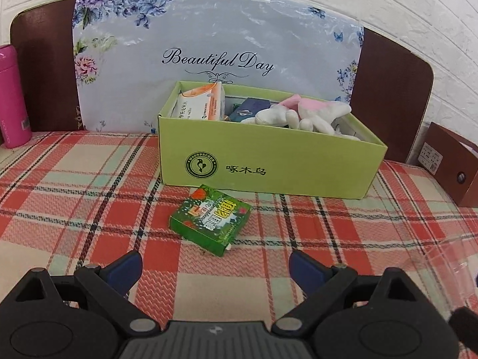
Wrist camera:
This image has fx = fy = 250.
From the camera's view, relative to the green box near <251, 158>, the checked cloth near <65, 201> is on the left.
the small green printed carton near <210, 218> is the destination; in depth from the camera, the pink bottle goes closer
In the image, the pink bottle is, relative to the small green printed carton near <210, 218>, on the left.
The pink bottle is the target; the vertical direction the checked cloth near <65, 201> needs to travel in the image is up.
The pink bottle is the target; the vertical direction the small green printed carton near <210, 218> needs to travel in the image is up.
